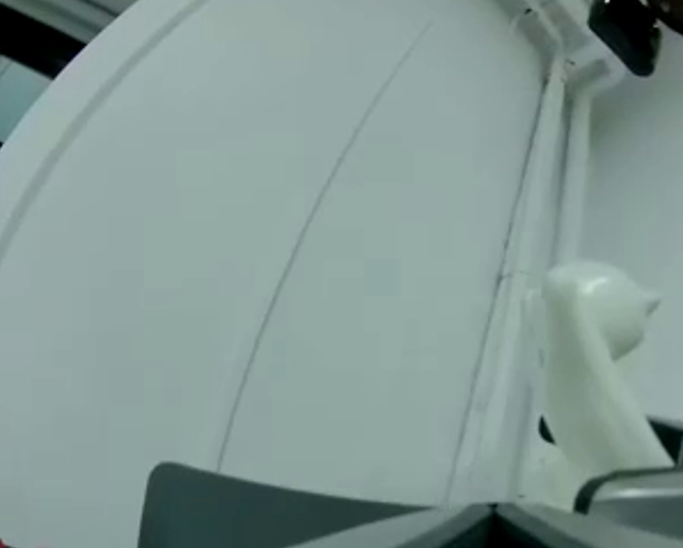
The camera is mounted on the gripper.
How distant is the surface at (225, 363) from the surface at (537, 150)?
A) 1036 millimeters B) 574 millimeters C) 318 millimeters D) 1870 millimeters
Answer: A) 1036 millimeters
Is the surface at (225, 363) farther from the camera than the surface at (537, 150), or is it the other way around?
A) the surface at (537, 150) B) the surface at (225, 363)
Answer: A) the surface at (537, 150)
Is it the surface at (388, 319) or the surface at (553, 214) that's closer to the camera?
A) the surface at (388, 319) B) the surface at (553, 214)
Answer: A) the surface at (388, 319)
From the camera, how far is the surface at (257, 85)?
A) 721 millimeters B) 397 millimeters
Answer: A) 721 millimeters
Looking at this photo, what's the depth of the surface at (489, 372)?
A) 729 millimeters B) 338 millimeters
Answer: A) 729 millimeters
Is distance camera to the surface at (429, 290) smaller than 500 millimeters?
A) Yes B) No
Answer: B) No
